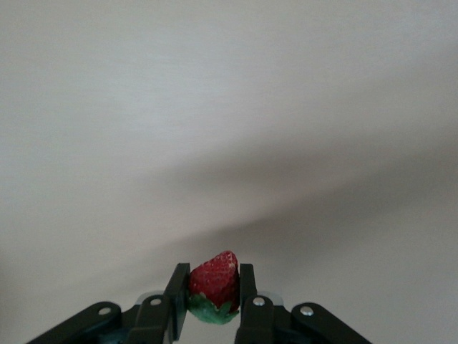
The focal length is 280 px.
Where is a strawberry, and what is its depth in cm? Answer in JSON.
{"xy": [213, 287], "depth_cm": 14.1}
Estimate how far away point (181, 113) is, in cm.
22.3
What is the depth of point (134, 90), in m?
0.219
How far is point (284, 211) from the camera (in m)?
0.240
